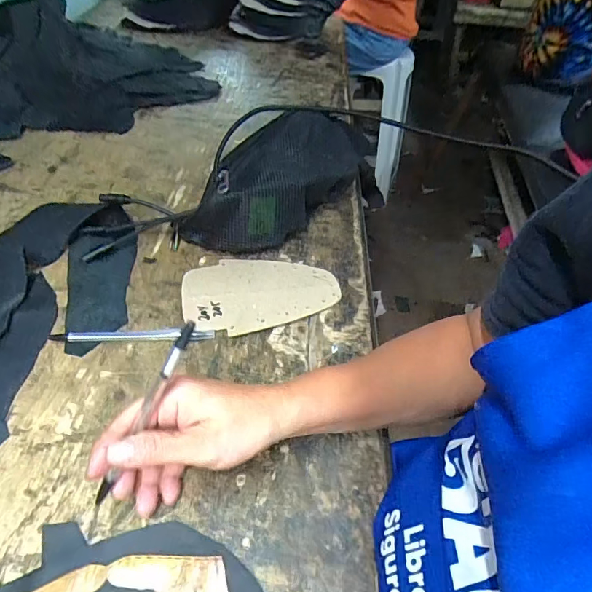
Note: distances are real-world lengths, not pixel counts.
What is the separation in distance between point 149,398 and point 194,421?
30 millimetres

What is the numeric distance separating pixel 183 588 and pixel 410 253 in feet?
5.00

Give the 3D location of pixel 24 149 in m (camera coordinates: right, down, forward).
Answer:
(-0.381, -0.205, 0.598)

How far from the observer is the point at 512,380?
0.20 meters

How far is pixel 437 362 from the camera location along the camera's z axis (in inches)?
12.95

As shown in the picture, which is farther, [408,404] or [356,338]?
[356,338]

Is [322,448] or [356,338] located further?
[356,338]

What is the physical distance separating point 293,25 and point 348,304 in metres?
0.81

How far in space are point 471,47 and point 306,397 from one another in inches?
104.76

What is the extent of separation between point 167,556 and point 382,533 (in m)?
0.14

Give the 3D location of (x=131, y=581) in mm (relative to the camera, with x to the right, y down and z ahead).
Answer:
(-104, 181, 268)

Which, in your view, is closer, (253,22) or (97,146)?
(97,146)

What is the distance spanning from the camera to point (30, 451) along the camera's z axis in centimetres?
32.1

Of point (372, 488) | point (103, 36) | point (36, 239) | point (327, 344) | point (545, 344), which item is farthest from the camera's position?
point (103, 36)

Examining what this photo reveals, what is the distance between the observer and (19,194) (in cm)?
53.2

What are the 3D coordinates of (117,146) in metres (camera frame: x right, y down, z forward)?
(-0.265, -0.221, 0.633)

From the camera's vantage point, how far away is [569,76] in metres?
1.44

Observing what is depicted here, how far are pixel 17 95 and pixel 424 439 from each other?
2.377 ft

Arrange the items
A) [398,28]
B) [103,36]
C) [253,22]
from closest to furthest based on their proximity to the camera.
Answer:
[103,36]
[253,22]
[398,28]

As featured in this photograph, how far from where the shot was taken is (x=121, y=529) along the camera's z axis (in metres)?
0.29

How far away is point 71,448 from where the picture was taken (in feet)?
1.07

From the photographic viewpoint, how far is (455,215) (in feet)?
6.40

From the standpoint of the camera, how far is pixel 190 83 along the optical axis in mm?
796
